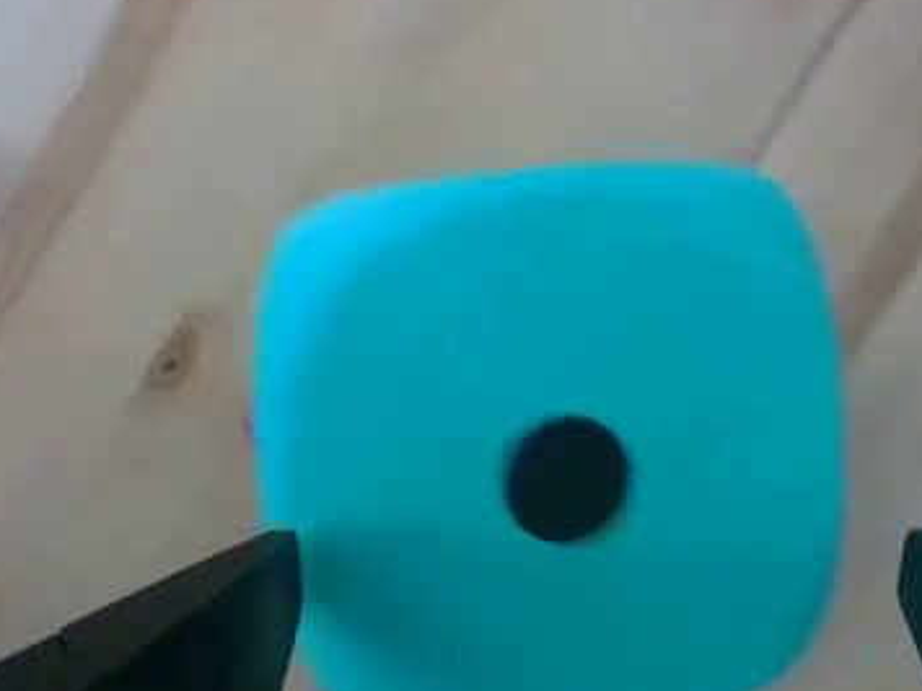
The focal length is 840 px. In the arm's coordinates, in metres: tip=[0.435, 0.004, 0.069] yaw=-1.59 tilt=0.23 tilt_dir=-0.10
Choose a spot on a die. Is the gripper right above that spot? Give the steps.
Die: at (594, 562)
Going straight down, the gripper lands at: (606, 554)
Offset right in the picture: about -0.001 m
Offset up in the picture: about -0.001 m
Picture right, in the arm's axes = (cos(yaw), sin(yaw)) = (cos(-1.59), sin(-1.59)) = (-0.019, -1.000)
Picture up, in the arm's axes = (-sin(yaw), cos(yaw)) = (1.000, -0.019)
Move = offset right * picture right + offset up * picture up = -0.001 * (-0.019, -1.000) + (-0.001) * (1.000, -0.019) = (-0.001, 0.001) m
Target = tip + move = (0.435, 0.004) + (-0.001, 0.001) = (0.434, 0.005) m
Length of the move = sqrt((-0.001)^2 + 0.001^2) = 0.001 m
Lined up (within 0.02 m)? 0.001 < 0.02, so yes
